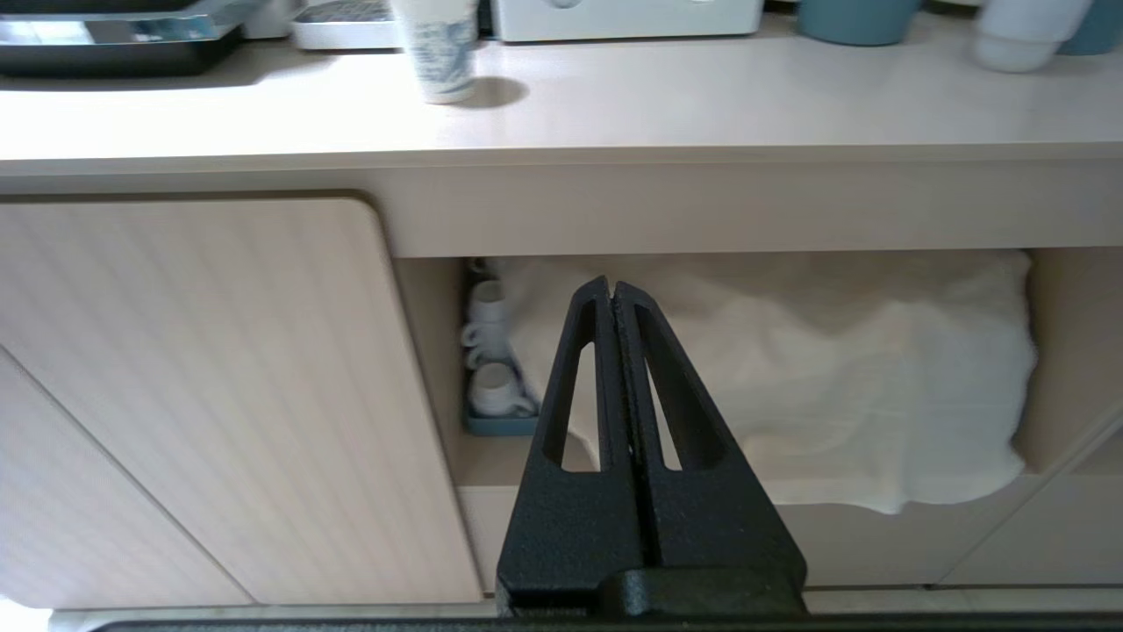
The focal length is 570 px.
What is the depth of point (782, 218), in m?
0.477
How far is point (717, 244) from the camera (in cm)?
49.6
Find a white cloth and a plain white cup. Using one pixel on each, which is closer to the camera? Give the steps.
White cloth: pixel (860, 349), depth: about 72.2 cm
Plain white cup: pixel (497, 398), depth: about 79.8 cm
Comparison: 72.2 < 79.8
Closer: white cloth
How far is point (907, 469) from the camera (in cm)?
76.0
